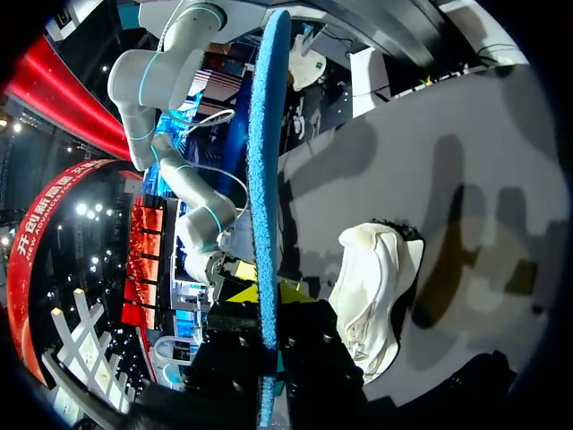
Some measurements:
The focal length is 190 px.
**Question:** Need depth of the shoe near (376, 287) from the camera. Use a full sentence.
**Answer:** The camera depth at the shoe near (376, 287) is 184 millimetres.

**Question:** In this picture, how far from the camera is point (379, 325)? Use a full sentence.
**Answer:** The distance between the lens and point (379, 325) is 184 millimetres.

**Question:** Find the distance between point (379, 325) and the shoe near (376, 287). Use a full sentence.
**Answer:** Going straight from point (379, 325) to the shoe near (376, 287) covers 59 millimetres.

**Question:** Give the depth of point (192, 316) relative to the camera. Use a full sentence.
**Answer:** In camera coordinates, point (192, 316) has a depth of 5252 millimetres.

